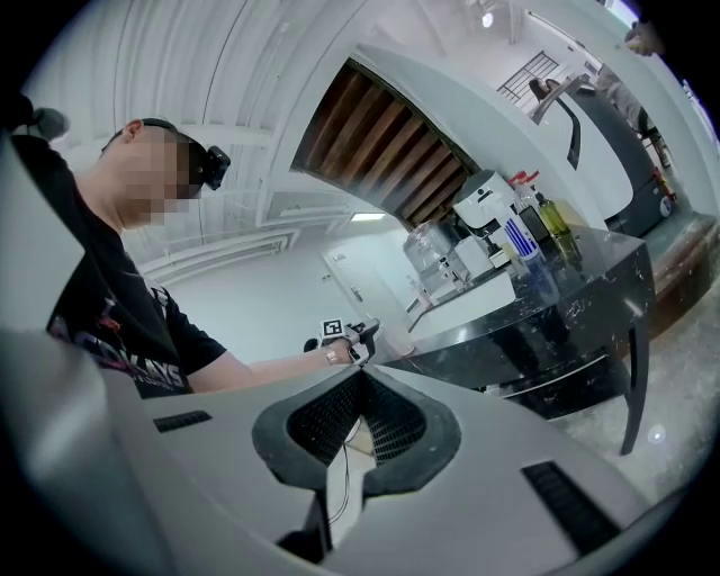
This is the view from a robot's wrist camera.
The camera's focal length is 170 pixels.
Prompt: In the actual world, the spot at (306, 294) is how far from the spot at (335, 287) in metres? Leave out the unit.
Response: 0.54

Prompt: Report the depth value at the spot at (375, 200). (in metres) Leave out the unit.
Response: 2.24

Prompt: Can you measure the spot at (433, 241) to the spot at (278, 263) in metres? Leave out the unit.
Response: 2.18

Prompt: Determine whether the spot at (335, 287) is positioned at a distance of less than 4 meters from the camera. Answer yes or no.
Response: yes

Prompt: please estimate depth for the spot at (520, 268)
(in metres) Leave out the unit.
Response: 0.43

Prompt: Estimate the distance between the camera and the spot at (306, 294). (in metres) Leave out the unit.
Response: 2.45

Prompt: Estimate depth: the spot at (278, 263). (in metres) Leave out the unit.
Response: 2.45

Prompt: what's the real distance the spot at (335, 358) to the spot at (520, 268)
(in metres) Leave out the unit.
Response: 0.63

